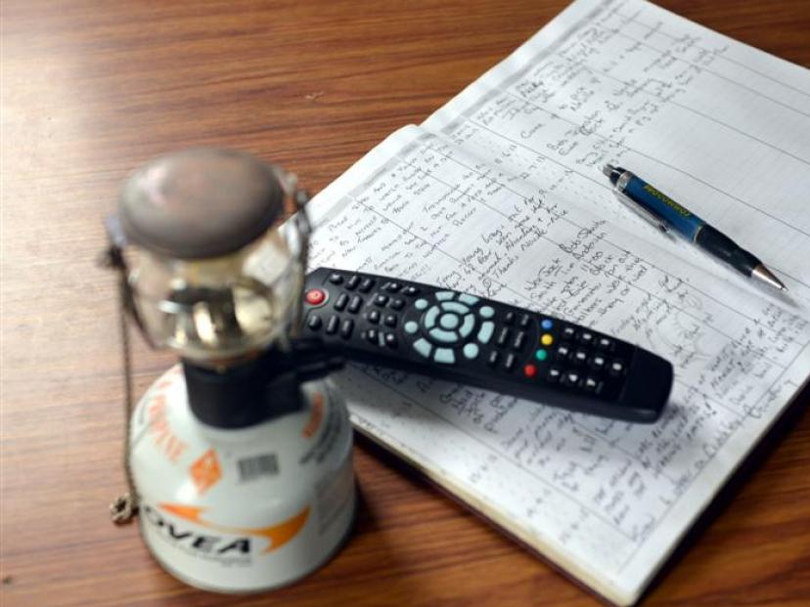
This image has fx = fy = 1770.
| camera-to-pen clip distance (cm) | 94.4 |
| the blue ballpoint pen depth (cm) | 92.3 |
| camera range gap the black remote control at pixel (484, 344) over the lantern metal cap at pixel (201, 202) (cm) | 14.1 |
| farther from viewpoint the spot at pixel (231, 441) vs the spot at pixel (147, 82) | spot at pixel (147, 82) |
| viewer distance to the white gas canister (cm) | 72.9 |
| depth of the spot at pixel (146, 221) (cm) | 67.7 |
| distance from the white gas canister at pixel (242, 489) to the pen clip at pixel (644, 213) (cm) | 31.1 |
